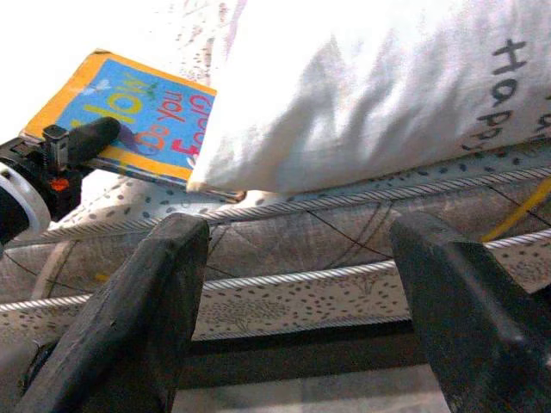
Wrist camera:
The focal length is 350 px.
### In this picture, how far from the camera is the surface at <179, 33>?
59.4 centimeters

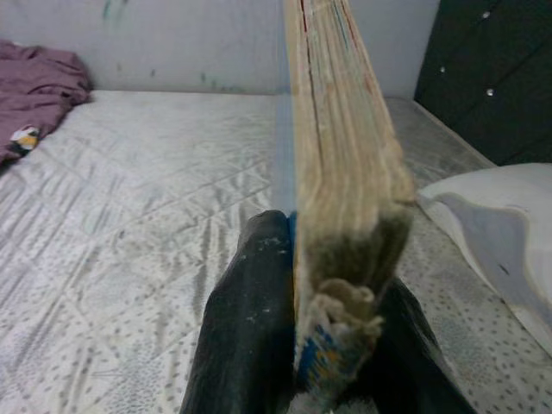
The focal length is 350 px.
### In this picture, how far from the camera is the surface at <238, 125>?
108.2 centimeters

